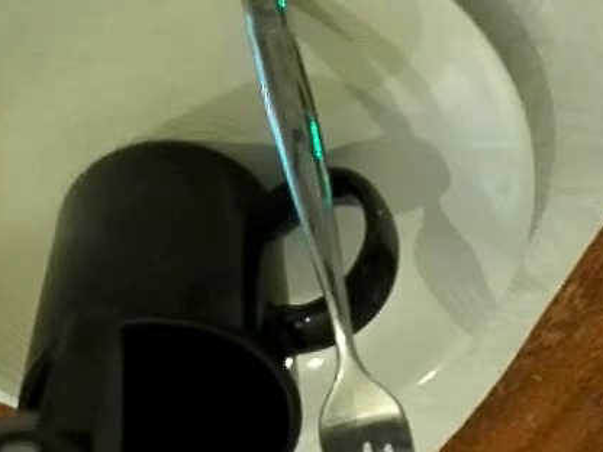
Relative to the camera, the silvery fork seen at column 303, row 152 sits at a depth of 30 cm.
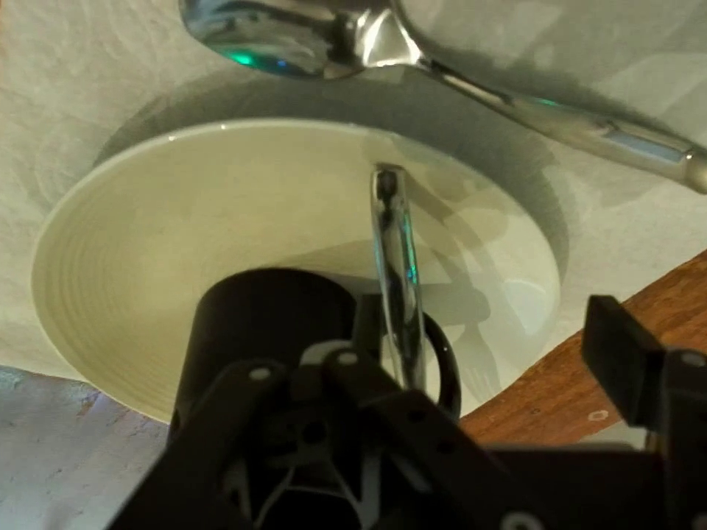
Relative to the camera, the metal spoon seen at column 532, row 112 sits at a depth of 18 cm.
